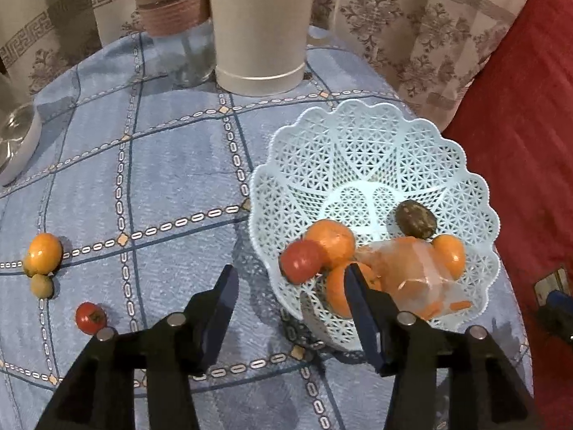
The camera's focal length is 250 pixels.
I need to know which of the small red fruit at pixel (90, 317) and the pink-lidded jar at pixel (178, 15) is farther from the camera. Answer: The pink-lidded jar is more distant.
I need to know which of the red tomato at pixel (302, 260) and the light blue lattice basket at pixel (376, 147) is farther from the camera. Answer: The light blue lattice basket is more distant.
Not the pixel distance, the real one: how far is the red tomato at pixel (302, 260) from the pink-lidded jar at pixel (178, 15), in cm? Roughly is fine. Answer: It comes to 27 cm.
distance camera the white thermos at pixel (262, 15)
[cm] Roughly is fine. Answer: About 20 cm from the camera.
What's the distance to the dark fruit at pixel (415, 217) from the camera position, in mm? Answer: Its depth is about 199 mm.
